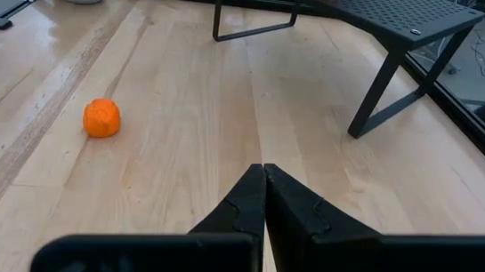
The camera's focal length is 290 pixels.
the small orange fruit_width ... 1.4 in.
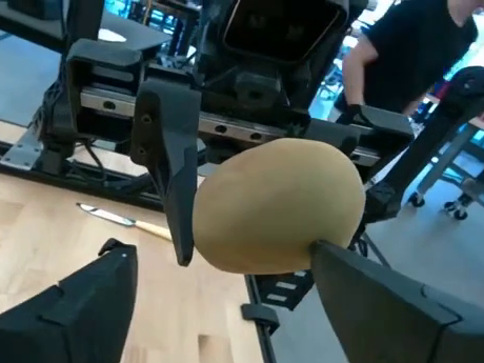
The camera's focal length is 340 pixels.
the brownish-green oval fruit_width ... 2.1 in.
